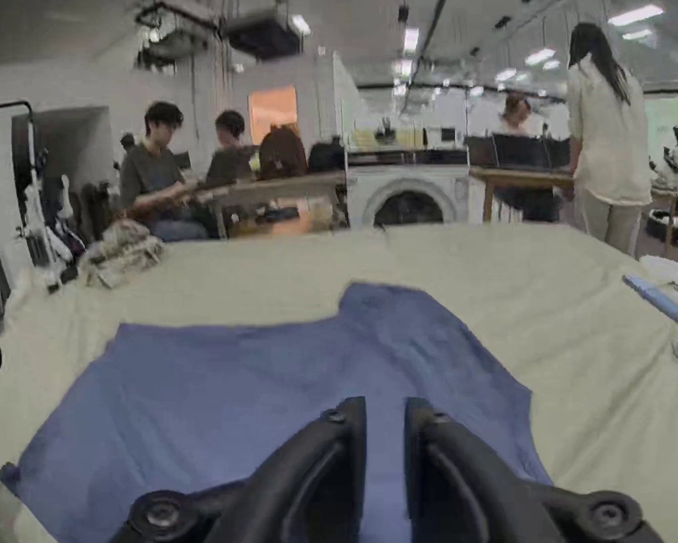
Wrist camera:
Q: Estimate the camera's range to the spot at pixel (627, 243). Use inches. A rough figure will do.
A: Somewhere near 34 in.
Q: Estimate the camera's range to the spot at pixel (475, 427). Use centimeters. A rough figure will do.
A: It's 25 cm away.
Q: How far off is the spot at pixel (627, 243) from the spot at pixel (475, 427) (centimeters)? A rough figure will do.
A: About 138 cm apart.
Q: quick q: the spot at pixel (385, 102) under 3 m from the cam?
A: No
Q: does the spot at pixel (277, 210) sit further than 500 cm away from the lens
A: No
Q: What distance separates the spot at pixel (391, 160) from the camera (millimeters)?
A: Around 1247 mm.
